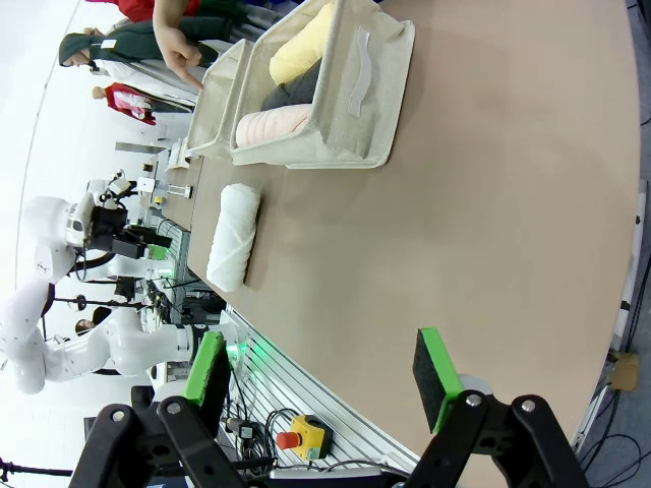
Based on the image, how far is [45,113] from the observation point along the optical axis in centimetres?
355.0

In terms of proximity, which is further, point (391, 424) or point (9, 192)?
point (9, 192)

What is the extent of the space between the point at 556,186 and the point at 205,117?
79.7cm

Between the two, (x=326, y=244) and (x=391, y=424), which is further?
(x=326, y=244)

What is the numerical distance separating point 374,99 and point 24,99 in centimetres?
524.0

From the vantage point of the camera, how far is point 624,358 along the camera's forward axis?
83.7 centimetres

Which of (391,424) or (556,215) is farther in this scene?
(391,424)

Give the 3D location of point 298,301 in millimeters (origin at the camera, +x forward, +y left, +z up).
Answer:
(586, 45, -80)

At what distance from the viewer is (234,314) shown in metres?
1.157

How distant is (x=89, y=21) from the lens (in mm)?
3681

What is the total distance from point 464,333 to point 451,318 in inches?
0.87

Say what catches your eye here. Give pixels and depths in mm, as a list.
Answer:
- cream-pink towel (273,124): 497 mm

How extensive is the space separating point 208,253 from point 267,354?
0.326 m

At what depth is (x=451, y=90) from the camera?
14.90 inches

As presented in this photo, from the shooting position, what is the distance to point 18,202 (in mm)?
3437

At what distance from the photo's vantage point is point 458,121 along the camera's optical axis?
1.209ft

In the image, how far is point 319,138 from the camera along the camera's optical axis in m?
0.400

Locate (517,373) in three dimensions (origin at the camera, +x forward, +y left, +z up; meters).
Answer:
(0.283, -0.168, -0.107)
